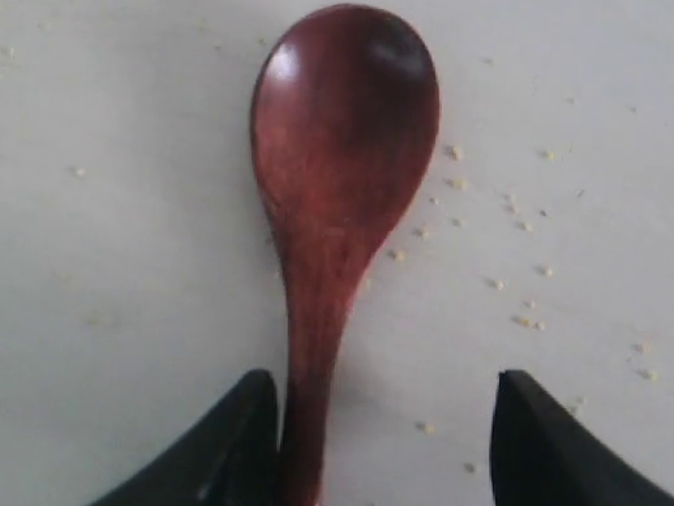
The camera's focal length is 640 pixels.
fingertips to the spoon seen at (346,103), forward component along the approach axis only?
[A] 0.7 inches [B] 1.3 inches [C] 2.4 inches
[B] 1.3 inches
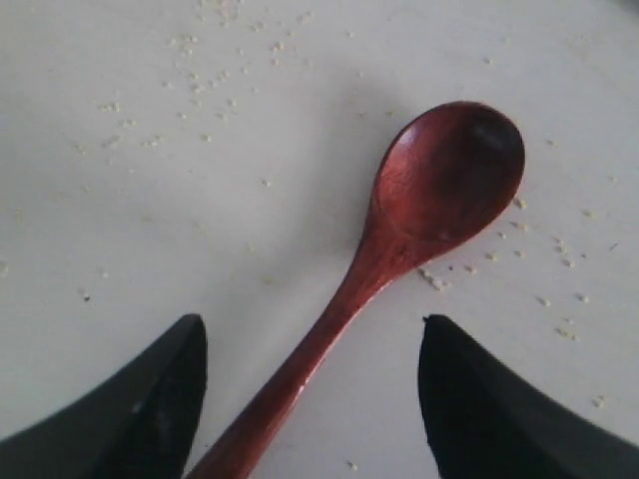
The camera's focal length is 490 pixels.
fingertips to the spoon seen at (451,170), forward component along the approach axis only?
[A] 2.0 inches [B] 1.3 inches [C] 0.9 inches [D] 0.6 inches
[A] 2.0 inches
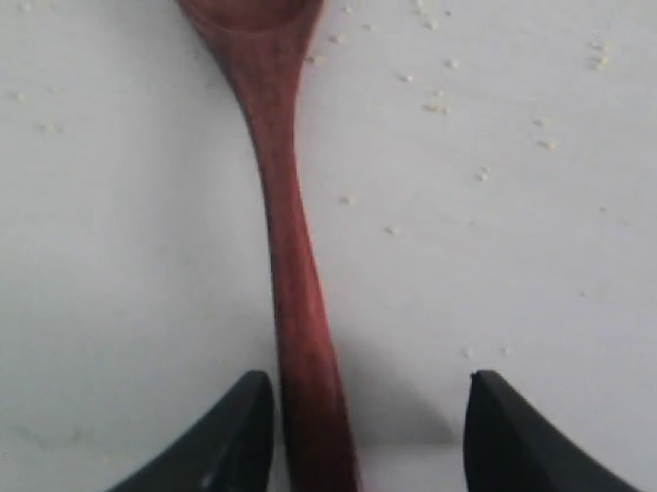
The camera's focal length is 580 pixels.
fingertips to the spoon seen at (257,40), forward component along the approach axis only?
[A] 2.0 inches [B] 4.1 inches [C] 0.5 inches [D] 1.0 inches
[A] 2.0 inches
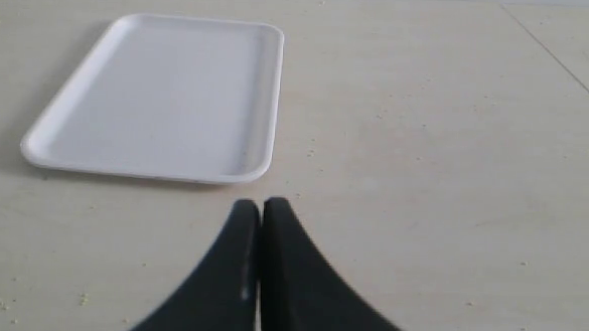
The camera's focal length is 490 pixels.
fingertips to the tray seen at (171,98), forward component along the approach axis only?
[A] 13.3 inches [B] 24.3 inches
[A] 13.3 inches
